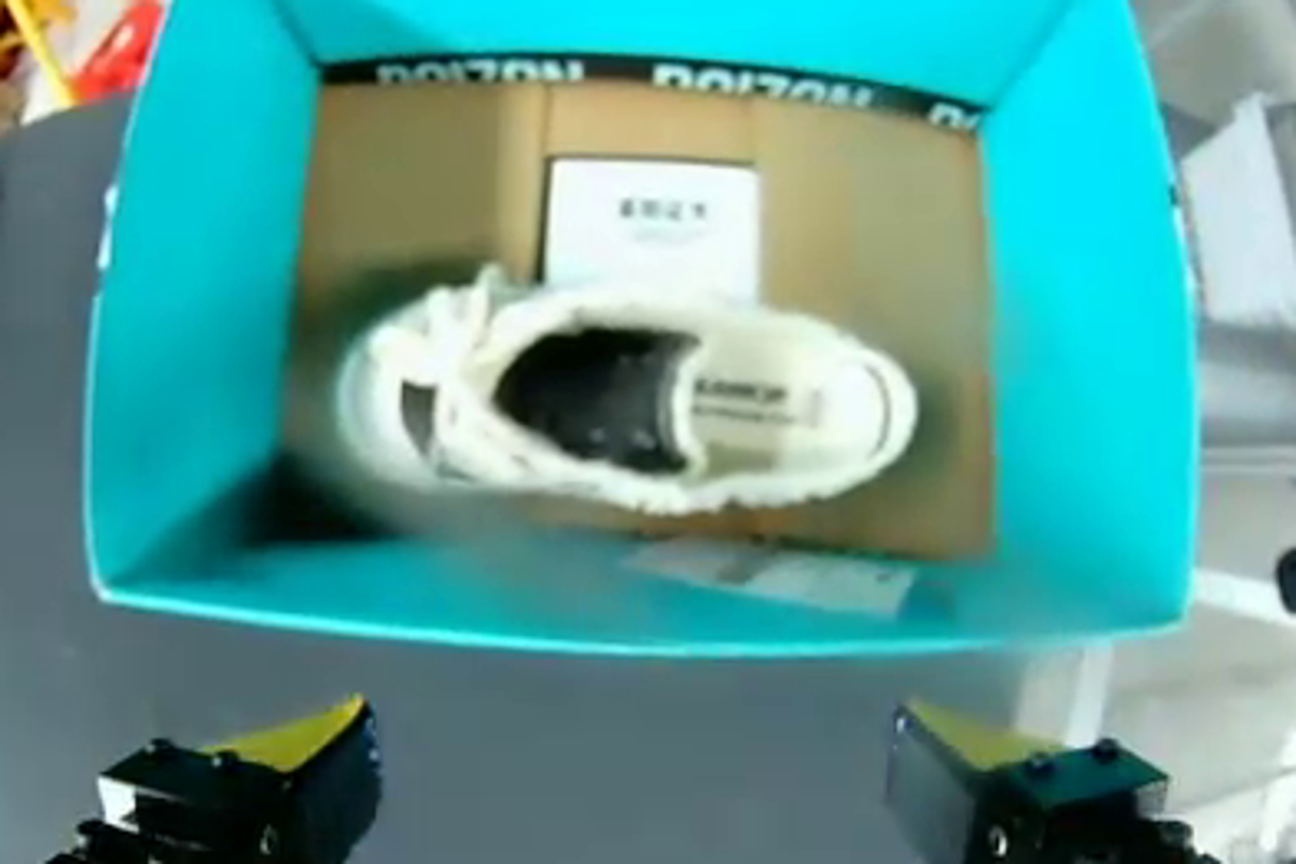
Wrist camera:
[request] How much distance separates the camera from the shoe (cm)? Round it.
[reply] 28
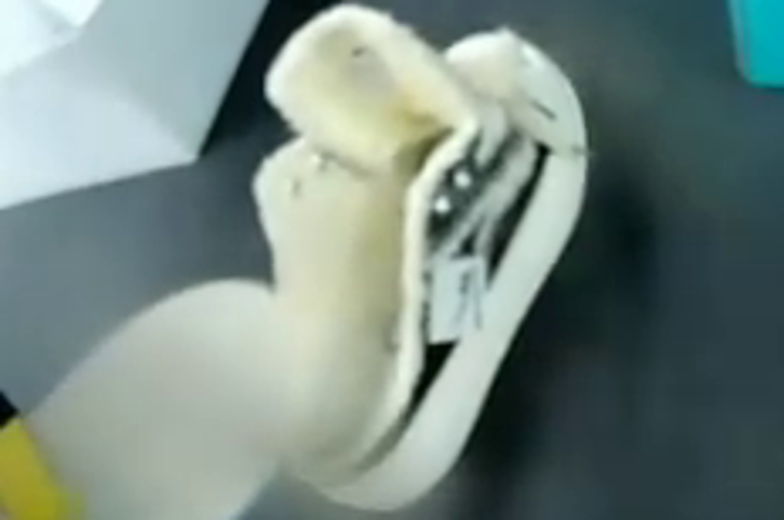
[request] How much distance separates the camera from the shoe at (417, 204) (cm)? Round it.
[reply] 27
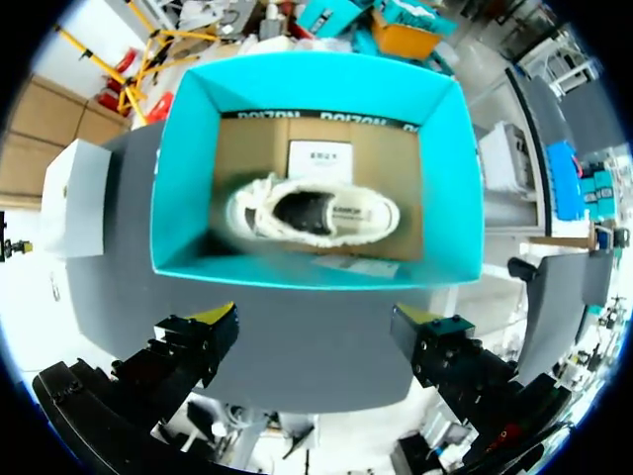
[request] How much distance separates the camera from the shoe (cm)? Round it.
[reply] 28
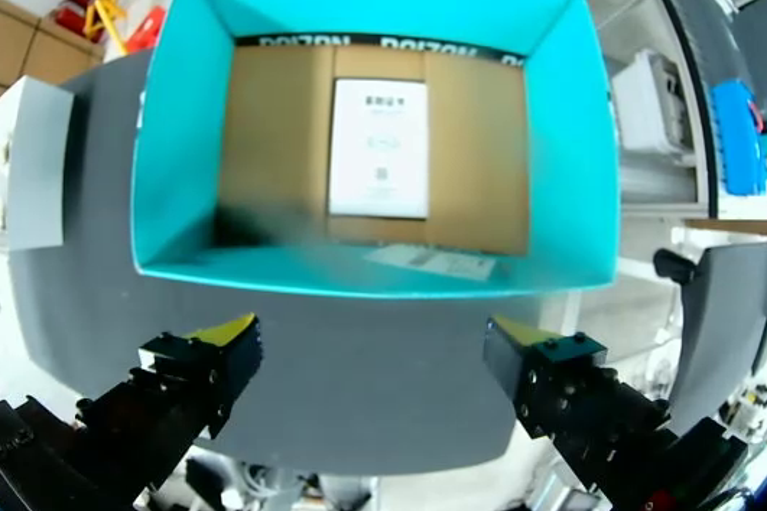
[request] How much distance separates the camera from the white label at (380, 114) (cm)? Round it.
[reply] 35
